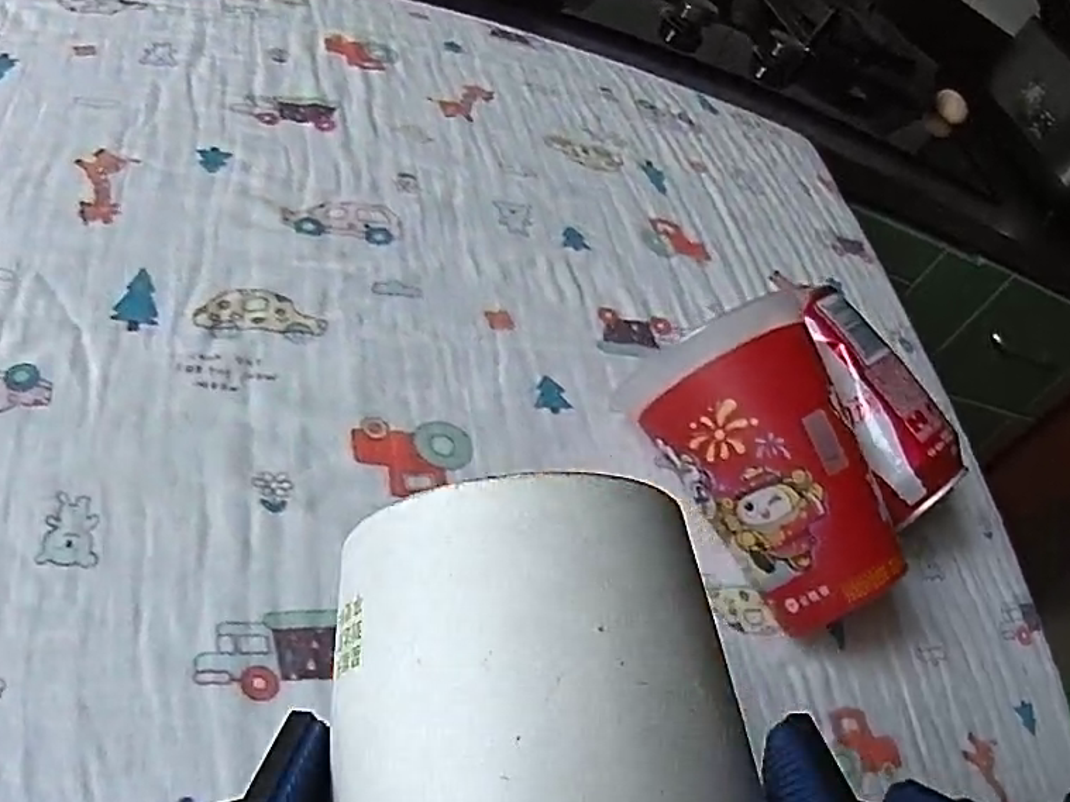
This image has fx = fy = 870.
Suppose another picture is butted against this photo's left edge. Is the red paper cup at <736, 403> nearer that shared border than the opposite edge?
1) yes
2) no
2

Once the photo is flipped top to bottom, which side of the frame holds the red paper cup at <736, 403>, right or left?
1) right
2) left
1

